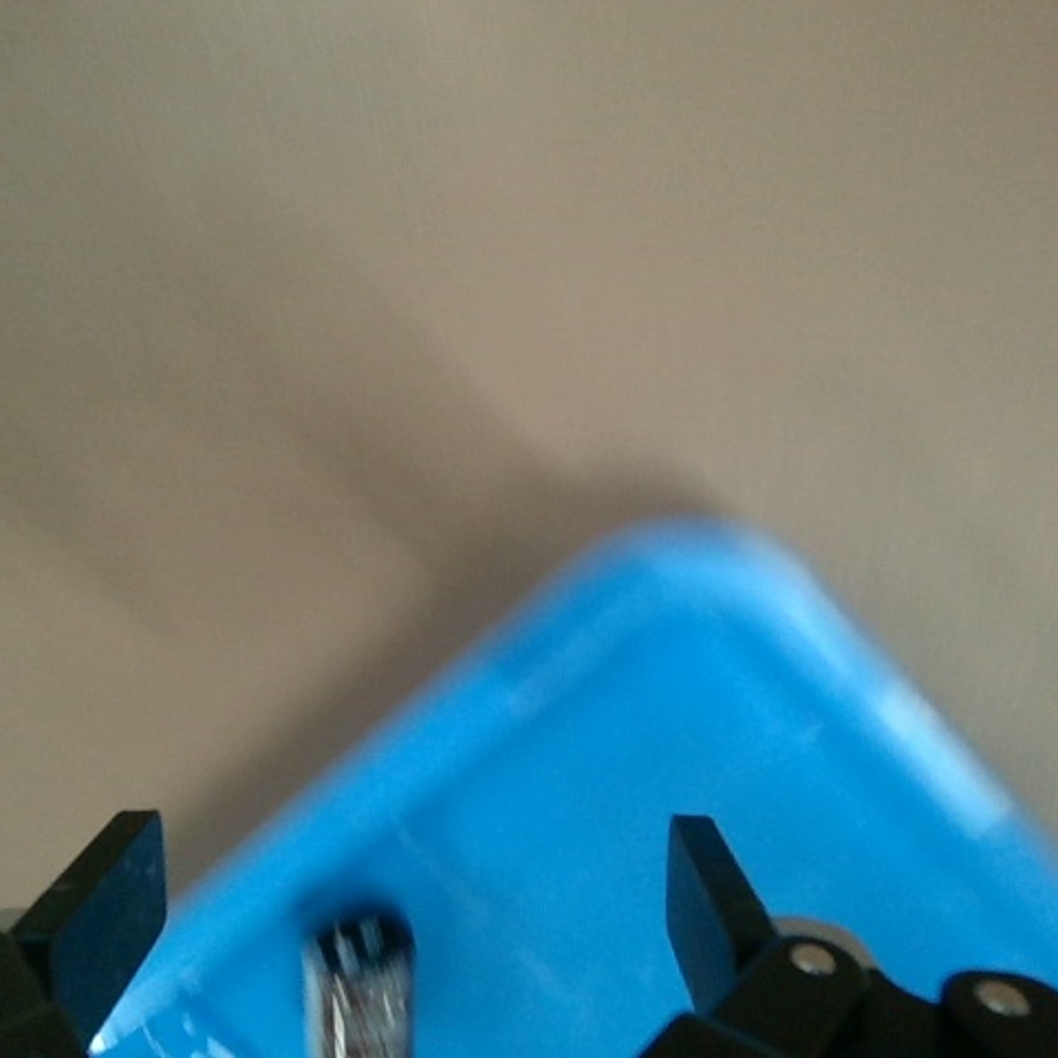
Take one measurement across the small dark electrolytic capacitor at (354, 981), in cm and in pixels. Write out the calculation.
Physical span ~ 2.8 cm
Endpoints: (305, 981), (413, 981)
Span in pixels = 413 - 305 = 108 px
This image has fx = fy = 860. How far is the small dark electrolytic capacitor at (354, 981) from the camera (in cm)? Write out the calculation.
Distance from the camera = focal length * physical span / span in pixels = 860 * 2.8 / 108 = 22.3 cm
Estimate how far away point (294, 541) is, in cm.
22.0
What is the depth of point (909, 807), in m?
0.207
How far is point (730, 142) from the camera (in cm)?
18.8
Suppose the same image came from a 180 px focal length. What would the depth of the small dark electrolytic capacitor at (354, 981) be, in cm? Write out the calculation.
Distance from the camera = focal length * physical span / span in pixels = 180 * 2.8 / 108 = 4.7 cm
